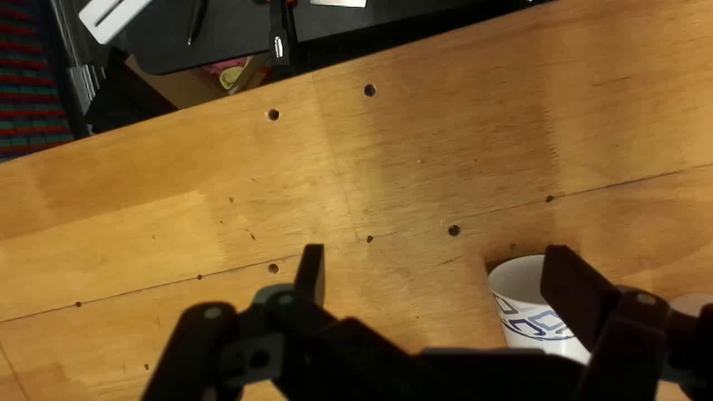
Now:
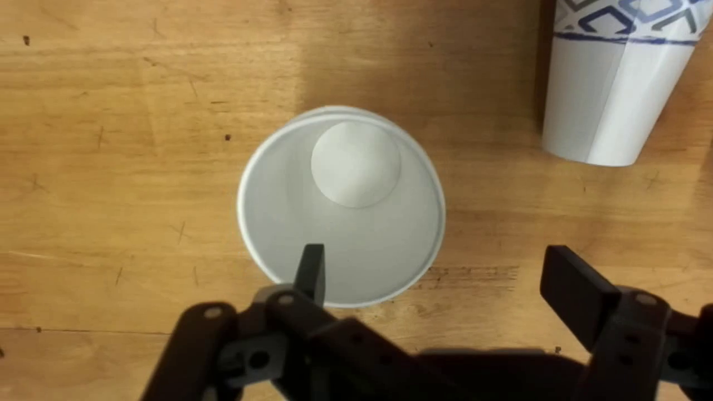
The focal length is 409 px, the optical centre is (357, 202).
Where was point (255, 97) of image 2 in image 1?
hidden
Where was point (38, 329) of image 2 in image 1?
out of view
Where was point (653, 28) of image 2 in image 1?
[556, 333]
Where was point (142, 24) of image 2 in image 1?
hidden
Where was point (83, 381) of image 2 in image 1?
out of view
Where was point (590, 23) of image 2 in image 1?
[516, 325]
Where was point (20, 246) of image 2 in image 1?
out of view
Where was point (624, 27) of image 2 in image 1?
[537, 332]
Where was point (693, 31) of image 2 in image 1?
hidden
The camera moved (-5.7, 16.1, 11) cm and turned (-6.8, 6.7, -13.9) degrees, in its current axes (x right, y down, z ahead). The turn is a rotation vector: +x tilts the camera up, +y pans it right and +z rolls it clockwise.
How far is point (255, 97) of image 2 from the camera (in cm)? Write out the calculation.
In image 1: hidden, so can't triangulate
Estimated depth ≈ 27.4 cm
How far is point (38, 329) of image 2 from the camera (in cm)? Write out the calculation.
In image 1: out of view, so can't triangulate
Estimated depth ≈ 34.5 cm
